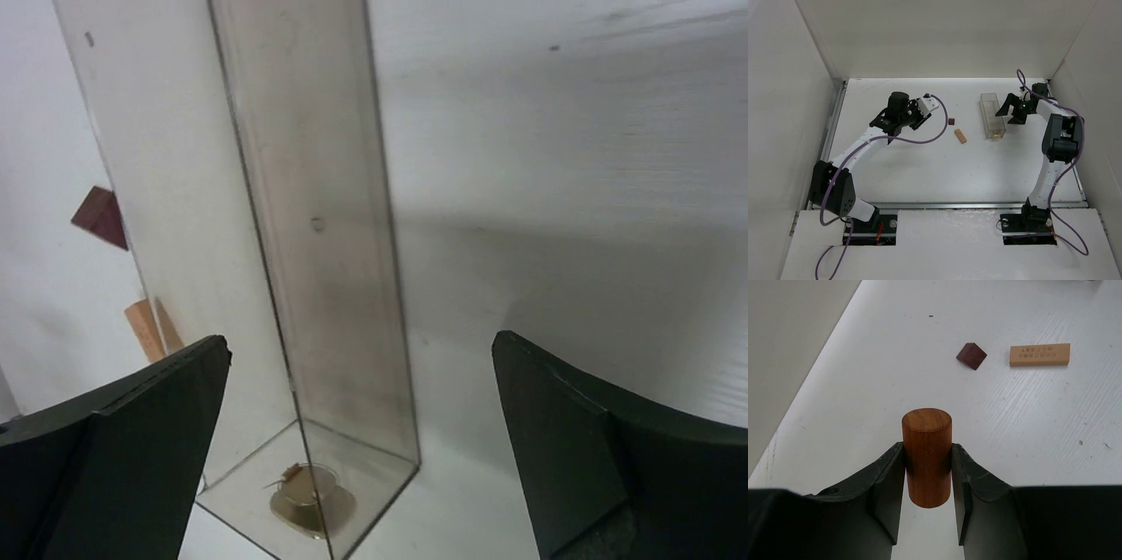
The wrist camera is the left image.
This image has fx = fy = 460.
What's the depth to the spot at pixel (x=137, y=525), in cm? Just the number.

9.3

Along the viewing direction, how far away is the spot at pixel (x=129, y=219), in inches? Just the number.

11.6

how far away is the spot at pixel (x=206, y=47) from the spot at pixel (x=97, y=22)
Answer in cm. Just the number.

9.1

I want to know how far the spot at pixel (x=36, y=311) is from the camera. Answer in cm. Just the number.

50.2

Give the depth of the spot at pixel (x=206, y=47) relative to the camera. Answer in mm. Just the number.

196

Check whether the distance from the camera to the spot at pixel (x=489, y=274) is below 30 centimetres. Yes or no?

yes

